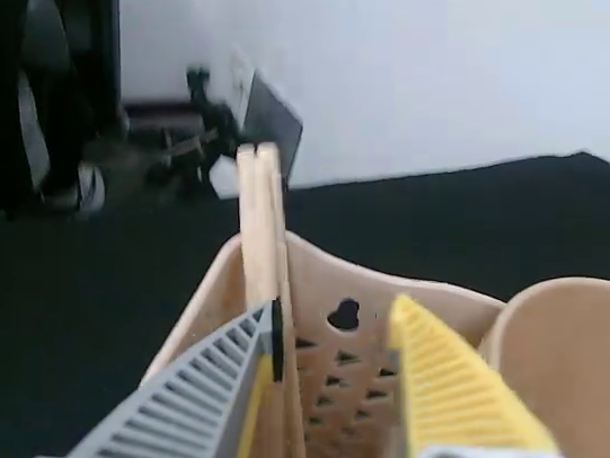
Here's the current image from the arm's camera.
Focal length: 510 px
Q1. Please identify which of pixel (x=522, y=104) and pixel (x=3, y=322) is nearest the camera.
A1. pixel (x=3, y=322)

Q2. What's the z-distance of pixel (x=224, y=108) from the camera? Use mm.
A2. roughly 1480 millimeters

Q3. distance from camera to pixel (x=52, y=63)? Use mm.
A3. roughly 734 millimeters

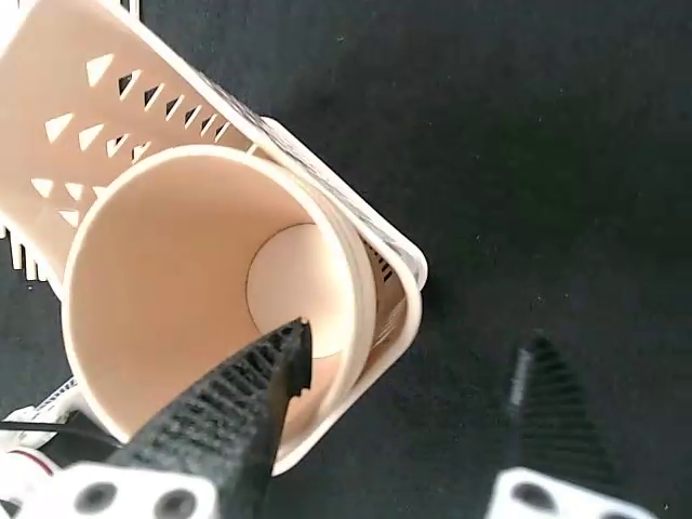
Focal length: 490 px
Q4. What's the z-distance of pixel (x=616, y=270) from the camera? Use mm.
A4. roughly 257 millimeters

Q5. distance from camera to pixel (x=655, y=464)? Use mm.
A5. roughly 263 millimeters

